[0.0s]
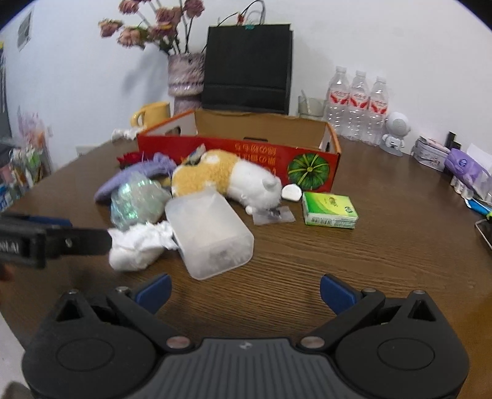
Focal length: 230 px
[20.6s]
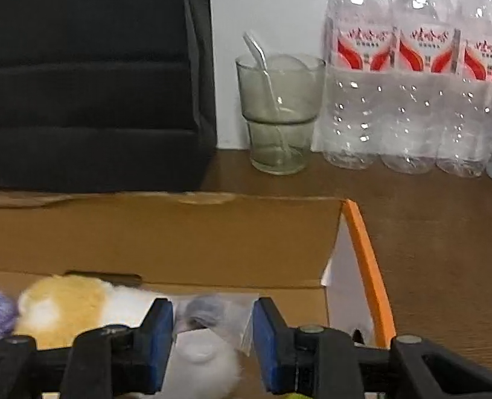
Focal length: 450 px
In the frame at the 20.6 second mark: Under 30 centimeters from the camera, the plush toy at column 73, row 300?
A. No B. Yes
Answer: B
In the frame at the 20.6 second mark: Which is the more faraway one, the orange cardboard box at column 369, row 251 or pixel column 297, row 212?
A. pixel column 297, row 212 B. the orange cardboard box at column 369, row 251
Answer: A
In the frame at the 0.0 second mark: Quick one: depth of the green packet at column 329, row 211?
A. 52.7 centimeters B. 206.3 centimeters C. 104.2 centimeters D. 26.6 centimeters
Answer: D
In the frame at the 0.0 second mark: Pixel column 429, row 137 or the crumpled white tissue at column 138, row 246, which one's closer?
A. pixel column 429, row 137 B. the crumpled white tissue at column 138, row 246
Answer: B
